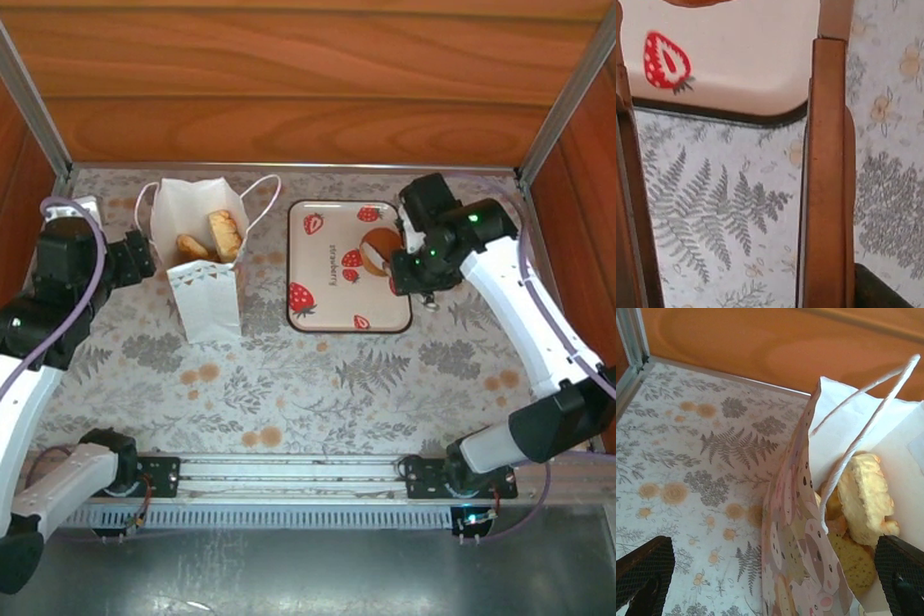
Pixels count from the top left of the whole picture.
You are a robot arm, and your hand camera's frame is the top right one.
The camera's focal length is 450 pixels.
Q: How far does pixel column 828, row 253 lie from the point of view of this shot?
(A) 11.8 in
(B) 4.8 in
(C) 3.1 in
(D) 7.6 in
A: C
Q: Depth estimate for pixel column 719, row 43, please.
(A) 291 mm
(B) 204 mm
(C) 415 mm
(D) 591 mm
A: A
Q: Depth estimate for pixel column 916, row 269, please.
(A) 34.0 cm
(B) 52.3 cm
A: A
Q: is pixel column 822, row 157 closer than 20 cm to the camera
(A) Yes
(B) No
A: A
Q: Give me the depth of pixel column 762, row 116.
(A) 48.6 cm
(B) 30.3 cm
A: B
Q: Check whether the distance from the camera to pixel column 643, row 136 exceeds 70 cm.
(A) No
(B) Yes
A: A
